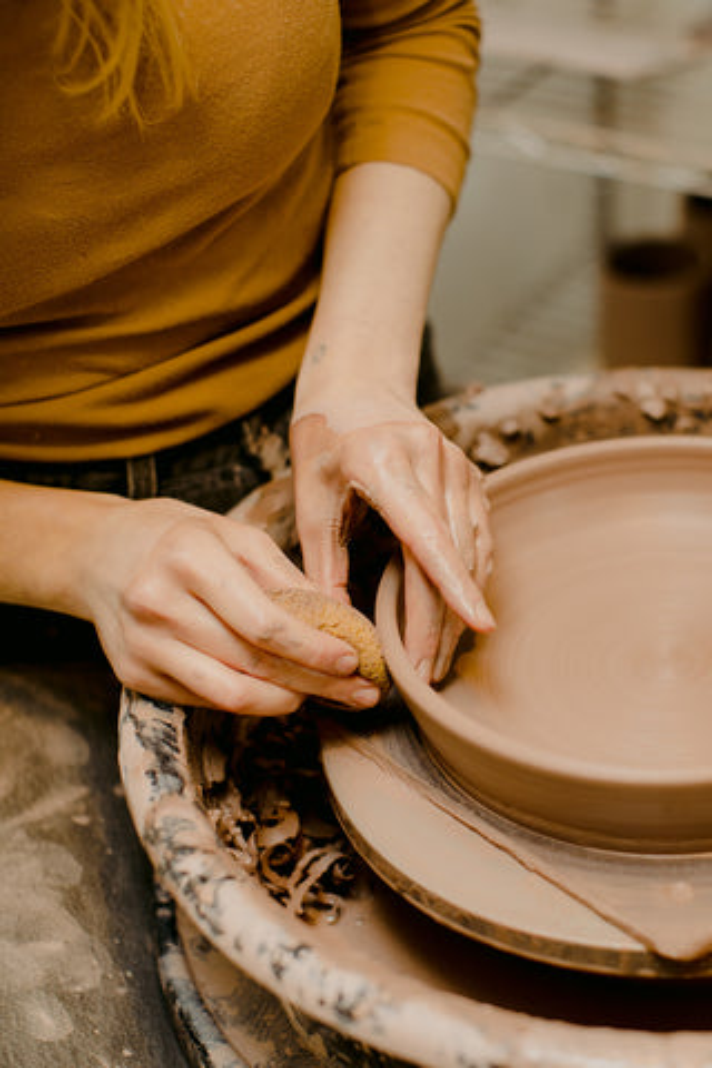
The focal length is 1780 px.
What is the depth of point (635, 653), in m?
0.950
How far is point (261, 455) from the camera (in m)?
1.065
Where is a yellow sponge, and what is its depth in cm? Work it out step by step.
Pixel: (339, 628)
Opposite edges: (272, 590), (388, 677)
Size in pixels = √((388 - 272)² + (677 - 590)²) = 145 px
Real size ≈ 7.0 cm
Depth = focal length × real size / size in pixels = 1780 × 7.0 / 145 = 85.9 cm
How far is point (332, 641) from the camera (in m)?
0.842
